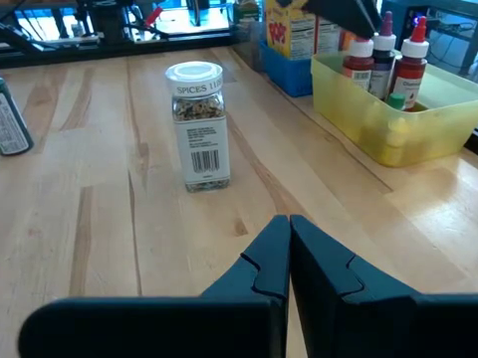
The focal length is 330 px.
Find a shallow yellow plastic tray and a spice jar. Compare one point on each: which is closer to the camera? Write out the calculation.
Shallow yellow plastic tray: pixel (403, 138), depth ≈ 30.9 cm
Spice jar: pixel (193, 76), depth ≈ 24.4 cm
Depths: 24.4 < 30.9
Closer to the camera: spice jar
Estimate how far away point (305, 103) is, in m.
0.46
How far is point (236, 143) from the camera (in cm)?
37.1
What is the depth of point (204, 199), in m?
0.29
